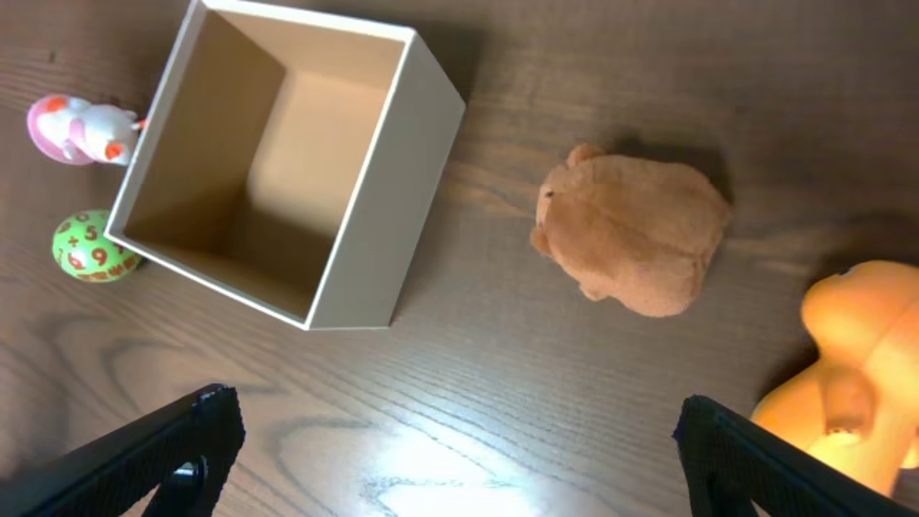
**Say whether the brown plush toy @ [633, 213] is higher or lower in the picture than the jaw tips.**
Higher.

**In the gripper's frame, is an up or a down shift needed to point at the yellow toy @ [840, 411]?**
Down.

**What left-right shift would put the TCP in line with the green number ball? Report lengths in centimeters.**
Left: 30.9 cm.

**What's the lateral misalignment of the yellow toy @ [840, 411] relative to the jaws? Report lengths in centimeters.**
Right: 17.7 cm.

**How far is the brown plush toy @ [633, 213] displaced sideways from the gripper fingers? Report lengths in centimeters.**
Right: 9.3 cm.

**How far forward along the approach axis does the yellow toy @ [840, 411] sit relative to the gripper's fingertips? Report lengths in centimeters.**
9.3 cm.

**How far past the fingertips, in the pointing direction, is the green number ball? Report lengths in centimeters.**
28.4 cm.

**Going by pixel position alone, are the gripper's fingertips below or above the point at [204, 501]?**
Above.

